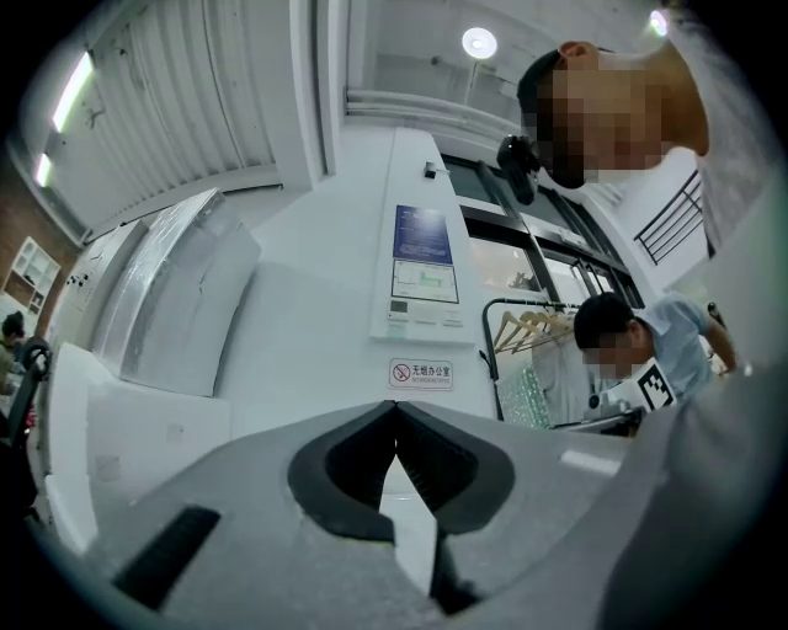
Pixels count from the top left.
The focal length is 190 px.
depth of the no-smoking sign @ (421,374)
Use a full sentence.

The camera sees the no-smoking sign @ (421,374) at a depth of 68.5 centimeters.

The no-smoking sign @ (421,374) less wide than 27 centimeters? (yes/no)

yes

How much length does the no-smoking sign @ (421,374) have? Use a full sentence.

The longest side of the no-smoking sign @ (421,374) is approximately 24.7 centimeters.

